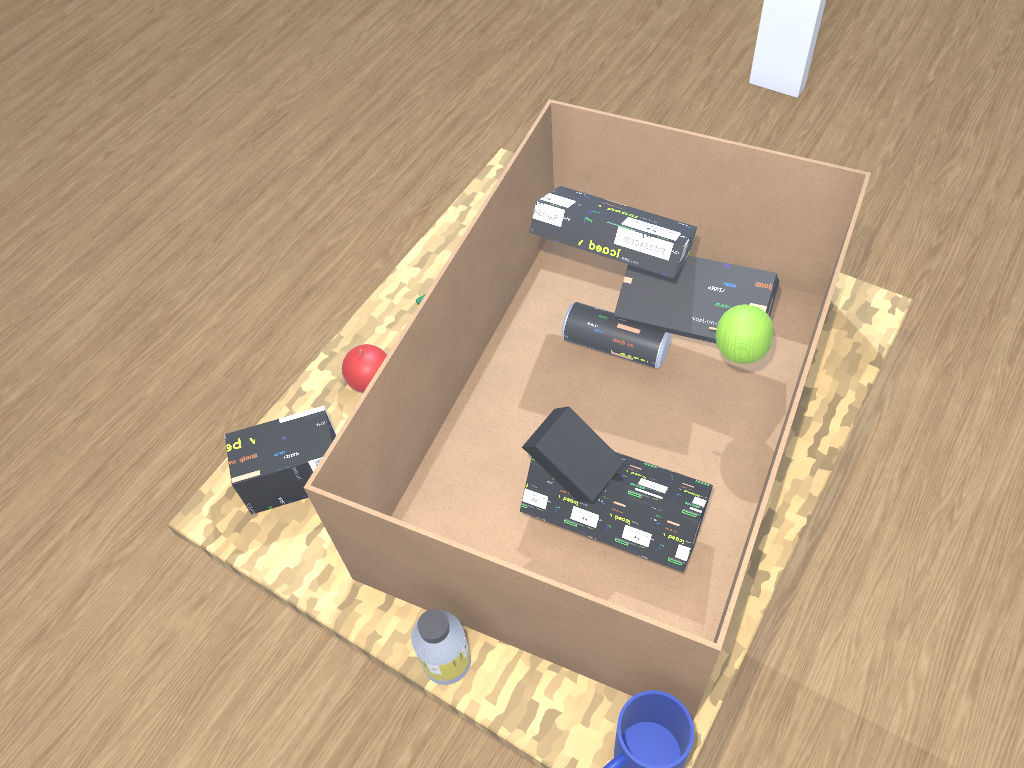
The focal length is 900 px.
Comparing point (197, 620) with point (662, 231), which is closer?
point (662, 231)

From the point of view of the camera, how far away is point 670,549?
0.95 metres

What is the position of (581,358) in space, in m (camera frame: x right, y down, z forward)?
(0.091, -0.033, 1.173)

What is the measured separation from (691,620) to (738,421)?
26.4 centimetres

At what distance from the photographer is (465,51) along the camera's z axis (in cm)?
312.7

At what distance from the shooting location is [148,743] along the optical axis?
1.85m

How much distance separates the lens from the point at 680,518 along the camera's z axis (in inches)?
36.92

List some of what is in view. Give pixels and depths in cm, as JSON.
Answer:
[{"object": "box", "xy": [278, 458], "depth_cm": 102.9}]

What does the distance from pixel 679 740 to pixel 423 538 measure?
0.33m

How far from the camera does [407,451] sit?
1.04 m

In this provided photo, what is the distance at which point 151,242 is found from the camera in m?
2.69

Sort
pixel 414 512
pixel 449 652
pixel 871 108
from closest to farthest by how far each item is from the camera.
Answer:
pixel 449 652, pixel 414 512, pixel 871 108

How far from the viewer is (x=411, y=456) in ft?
3.48

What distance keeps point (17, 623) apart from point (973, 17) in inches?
133.44

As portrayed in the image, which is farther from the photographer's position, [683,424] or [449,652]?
[683,424]

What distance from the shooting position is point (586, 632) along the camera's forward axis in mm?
830

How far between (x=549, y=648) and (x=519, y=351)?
0.41 metres

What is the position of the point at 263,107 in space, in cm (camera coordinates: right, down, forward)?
(-83.7, -93.2, 302.1)
